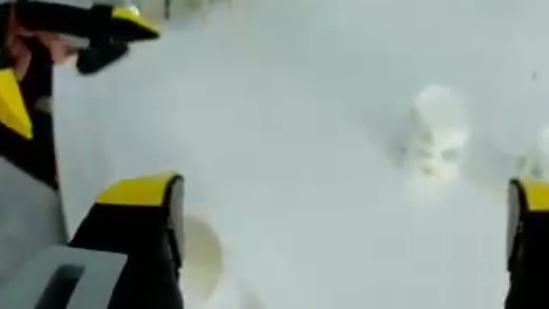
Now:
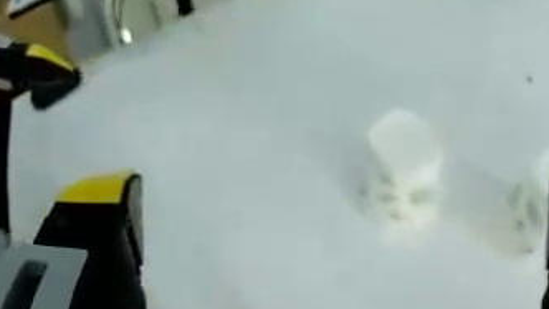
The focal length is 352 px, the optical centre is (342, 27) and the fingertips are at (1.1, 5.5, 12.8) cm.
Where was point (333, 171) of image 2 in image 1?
[370, 137]
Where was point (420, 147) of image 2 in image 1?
[451, 117]
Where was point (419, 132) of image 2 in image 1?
[450, 105]
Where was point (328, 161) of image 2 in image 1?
[365, 129]
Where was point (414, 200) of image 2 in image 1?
[445, 158]
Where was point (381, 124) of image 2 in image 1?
[423, 95]
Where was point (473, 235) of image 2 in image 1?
[488, 193]
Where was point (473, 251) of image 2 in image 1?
[486, 206]
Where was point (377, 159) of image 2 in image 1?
[420, 121]
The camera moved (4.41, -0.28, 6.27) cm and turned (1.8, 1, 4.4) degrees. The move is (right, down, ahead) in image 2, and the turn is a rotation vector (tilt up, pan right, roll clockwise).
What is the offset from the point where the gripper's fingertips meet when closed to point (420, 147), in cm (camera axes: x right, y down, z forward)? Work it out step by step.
In image 1: (451, 117)
Lens distortion: too large to triangulate
Depth ~ 21.8 cm
Right of the camera ~ 5.1 cm
Down from the camera ~ 7.9 cm
From the fingertips = (right, down, depth) - fingertips = (5.1, 7.9, 21.8) - (1.1, 5.5, 12.8) = (4.0, 2.4, 9.0) cm
Is that point where the fingertips would close? no
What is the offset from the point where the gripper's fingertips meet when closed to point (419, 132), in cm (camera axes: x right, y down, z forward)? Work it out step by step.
In image 1: (450, 105)
Lens distortion: too large to triangulate
Depth ~ 22.9 cm
Right of the camera ~ 5.3 cm
Down from the camera ~ 7.2 cm
From the fingertips = (right, down, depth) - fingertips = (5.3, 7.2, 22.9) - (1.1, 5.5, 12.8) = (4.2, 1.7, 10.1) cm
Is that point where the fingertips would close? no
